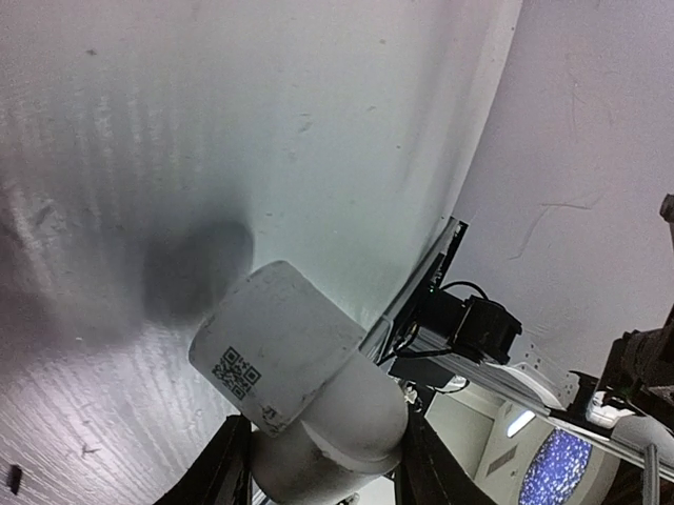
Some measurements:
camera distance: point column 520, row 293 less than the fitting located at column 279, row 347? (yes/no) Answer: no
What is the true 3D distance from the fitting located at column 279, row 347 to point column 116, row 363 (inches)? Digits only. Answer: 1.6
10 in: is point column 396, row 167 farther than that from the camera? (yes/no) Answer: no
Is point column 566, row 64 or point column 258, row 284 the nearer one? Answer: point column 258, row 284
